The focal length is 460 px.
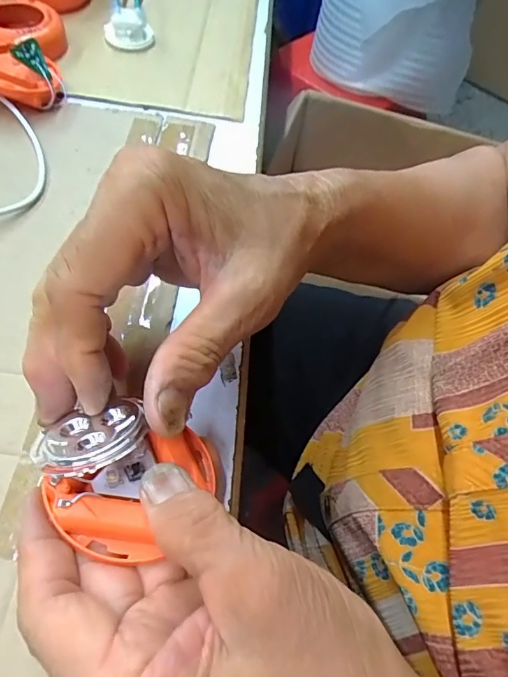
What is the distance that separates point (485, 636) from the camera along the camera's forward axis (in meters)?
0.177

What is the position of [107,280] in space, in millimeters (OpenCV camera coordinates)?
(-51, -19, 161)

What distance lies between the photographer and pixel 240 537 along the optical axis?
12.8cm

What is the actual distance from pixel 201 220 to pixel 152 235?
1.8cm

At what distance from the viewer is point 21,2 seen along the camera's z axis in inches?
15.32

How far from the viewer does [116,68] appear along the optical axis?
39.5 centimetres

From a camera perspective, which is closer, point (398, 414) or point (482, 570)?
point (482, 570)

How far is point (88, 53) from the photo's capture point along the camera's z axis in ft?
1.311

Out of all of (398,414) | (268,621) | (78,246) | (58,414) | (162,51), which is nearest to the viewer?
(268,621)

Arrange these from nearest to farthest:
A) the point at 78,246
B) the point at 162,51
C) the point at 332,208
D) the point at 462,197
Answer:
the point at 78,246
the point at 332,208
the point at 462,197
the point at 162,51

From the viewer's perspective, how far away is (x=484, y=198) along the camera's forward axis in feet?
1.006

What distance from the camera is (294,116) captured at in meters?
0.784

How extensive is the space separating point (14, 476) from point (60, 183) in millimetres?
194

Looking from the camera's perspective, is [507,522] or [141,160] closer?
[141,160]

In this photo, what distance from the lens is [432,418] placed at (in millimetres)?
251

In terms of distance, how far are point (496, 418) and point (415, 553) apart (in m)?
0.076

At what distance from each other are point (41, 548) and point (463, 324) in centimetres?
23.6

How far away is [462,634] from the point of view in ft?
0.596

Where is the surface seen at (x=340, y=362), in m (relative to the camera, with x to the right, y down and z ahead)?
(0.080, 0.026, 0.434)

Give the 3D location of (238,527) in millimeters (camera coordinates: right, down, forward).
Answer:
(-5, 57, 131)

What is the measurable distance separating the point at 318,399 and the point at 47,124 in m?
0.311

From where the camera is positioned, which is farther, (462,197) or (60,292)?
(462,197)

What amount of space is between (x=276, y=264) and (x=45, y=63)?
0.270 m
